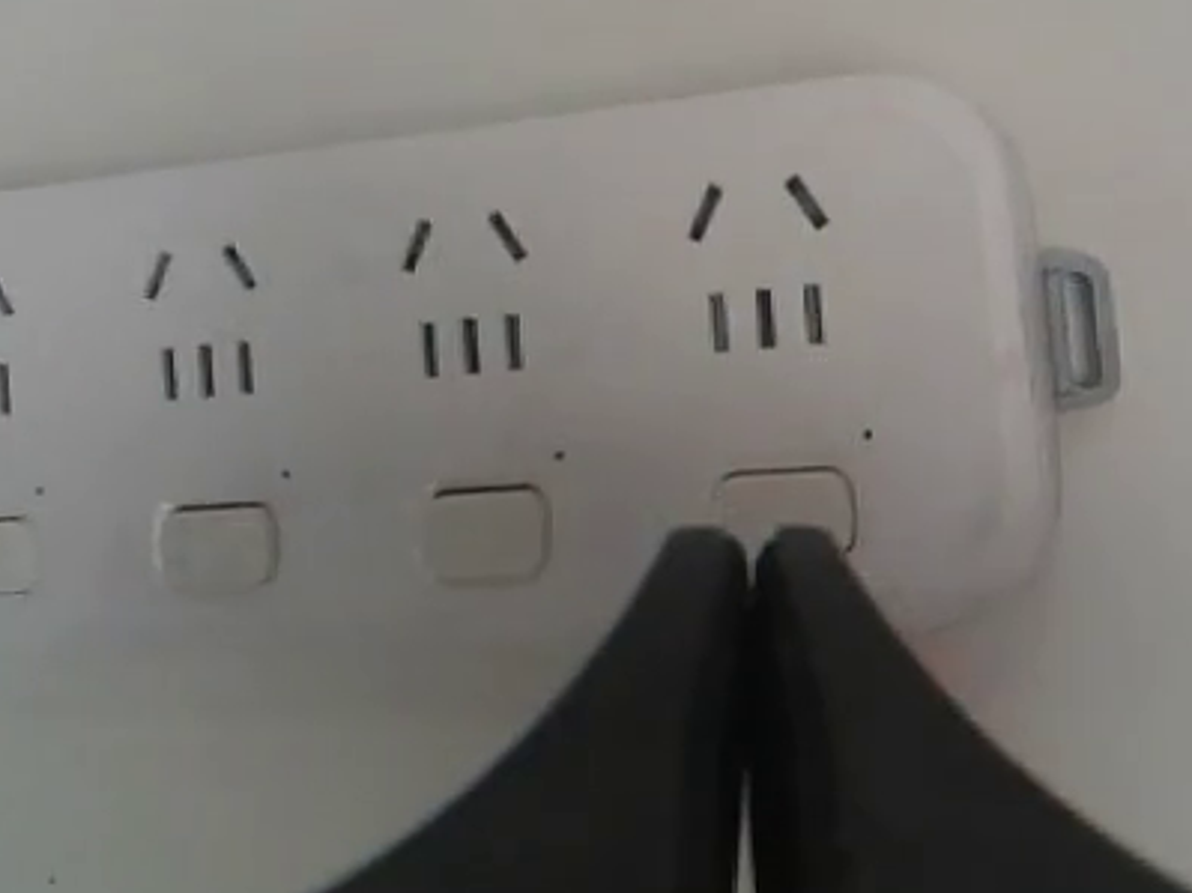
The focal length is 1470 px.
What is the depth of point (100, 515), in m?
0.214
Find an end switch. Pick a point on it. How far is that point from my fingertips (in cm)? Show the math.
Where the fingertips would meet: pixel (749, 713), depth ≈ 12.0 cm
End switch: pixel (808, 497), depth ≈ 18.5 cm
Ahead = object depth - fingertip depth = 18.5 - 12.0 = 6.5 cm
Right of the fingertips ≈ 0.8 cm
Down from the fingertips ≈ -0.9 cm
Total distance = sqrt(ahead^2 + right^2 + down^2) = sqrt(6.5^2 + 0.8^2 + (-0.9)^2) = 6.6 cm
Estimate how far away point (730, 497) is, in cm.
18.8
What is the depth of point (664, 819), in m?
0.073
